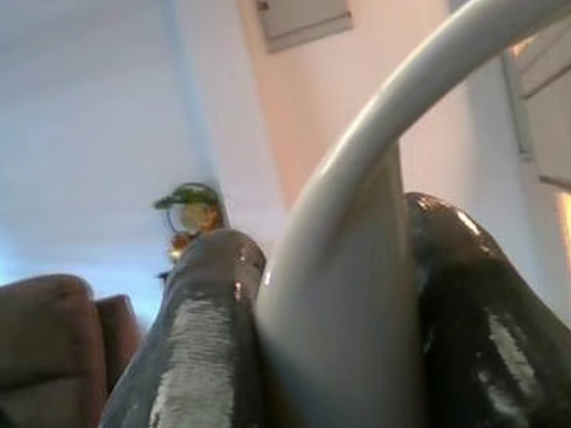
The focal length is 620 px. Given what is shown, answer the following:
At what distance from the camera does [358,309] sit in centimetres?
6.4

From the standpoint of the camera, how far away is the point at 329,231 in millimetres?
64

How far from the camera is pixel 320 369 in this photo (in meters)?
0.067

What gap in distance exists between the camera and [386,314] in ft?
0.211

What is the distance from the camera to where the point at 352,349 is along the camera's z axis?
0.066m

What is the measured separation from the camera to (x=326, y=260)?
64mm
